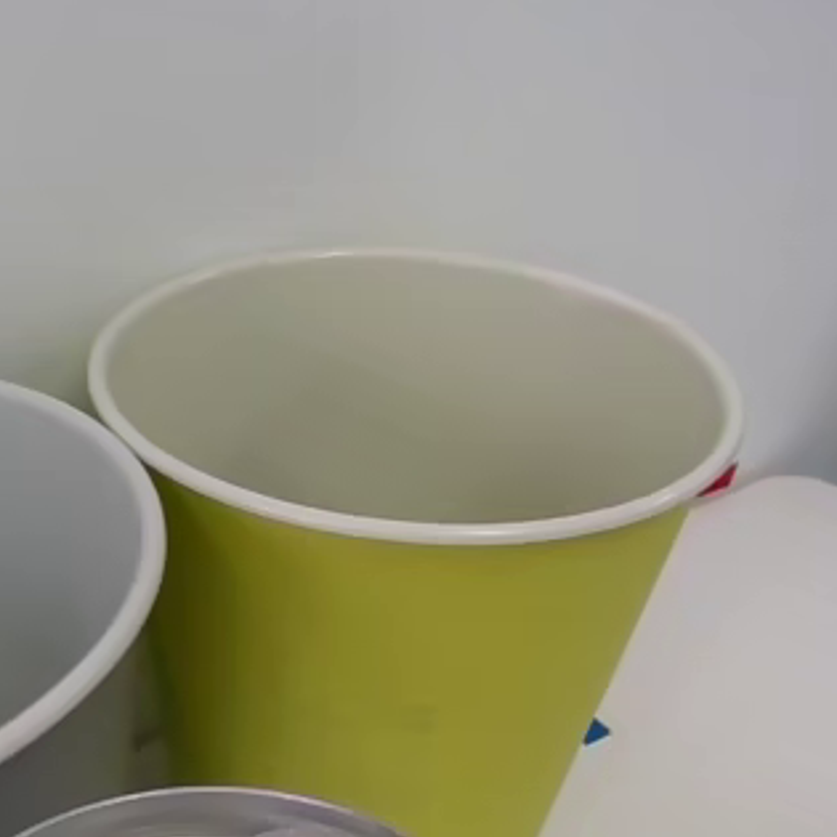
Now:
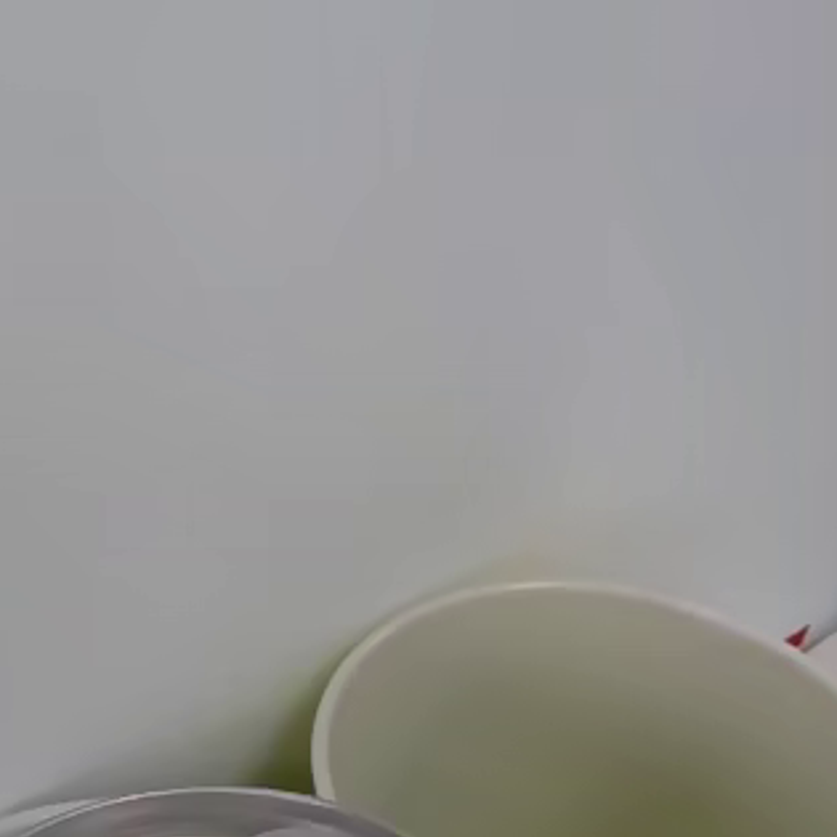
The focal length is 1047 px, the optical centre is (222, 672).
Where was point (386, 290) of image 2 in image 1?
out of view
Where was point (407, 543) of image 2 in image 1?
[243, 164]
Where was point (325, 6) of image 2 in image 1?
out of view
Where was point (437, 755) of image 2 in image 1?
[282, 441]
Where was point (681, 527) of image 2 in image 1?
[580, 261]
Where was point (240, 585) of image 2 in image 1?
[36, 149]
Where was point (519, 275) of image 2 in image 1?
out of view
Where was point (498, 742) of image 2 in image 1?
[351, 436]
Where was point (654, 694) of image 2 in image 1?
[512, 373]
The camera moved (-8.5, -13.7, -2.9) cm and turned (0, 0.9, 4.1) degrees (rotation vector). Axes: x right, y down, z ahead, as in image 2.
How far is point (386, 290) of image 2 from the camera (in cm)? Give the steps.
Match in image 1: out of view, so can't triangulate
Estimated depth ~ 34.1 cm
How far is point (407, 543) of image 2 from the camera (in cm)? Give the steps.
Match in image 1: (243, 164)
Lens distortion: small
Without the rotation = (243, 164) rotated by (0, -0.9, -4.1) degrees = (190, 164)
Shift in y = 164 - 543 = -379 px
Pixels from centre = 164 - 672 = -508 px
Depth = (focal length * move down - pixels from centre * move ahead) / shift = (1047 * (-13.7) - (-508) * (-2.9)) / (-379) = (-14343.9 - 1473.2) / (-379) = -15817.1 / (-379) = 41.7 cm
